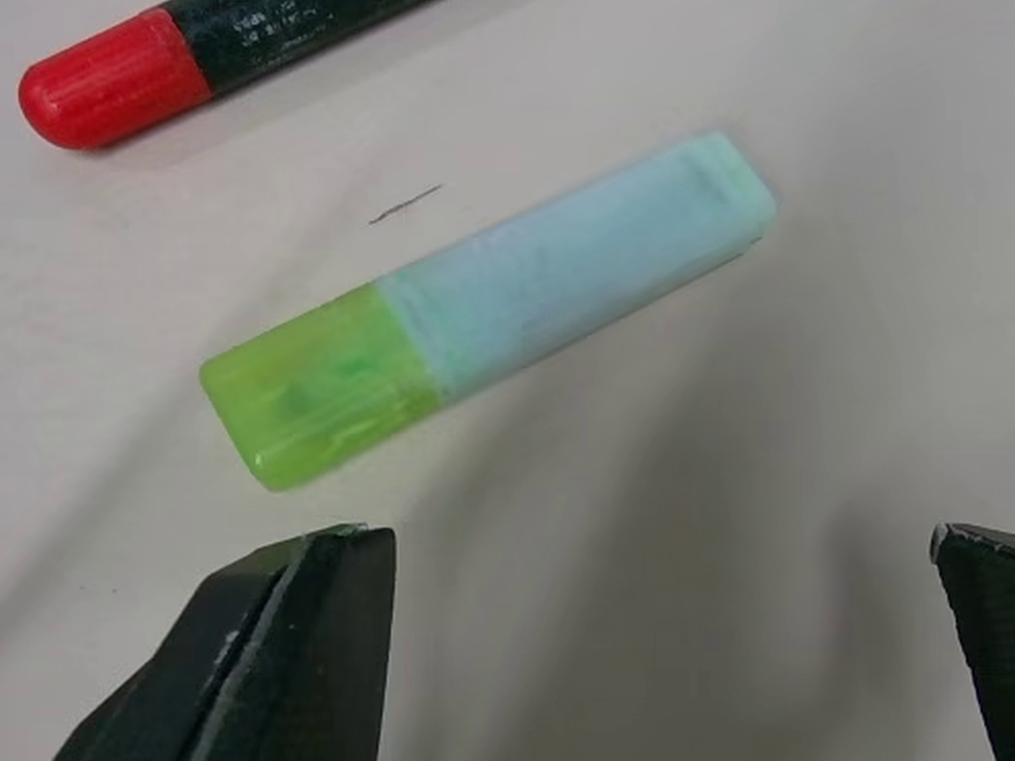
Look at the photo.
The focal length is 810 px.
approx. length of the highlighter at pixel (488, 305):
10.4 centimetres
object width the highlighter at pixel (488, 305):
2.4 centimetres
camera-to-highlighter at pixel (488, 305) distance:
13.5 centimetres
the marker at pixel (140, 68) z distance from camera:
14.5 centimetres
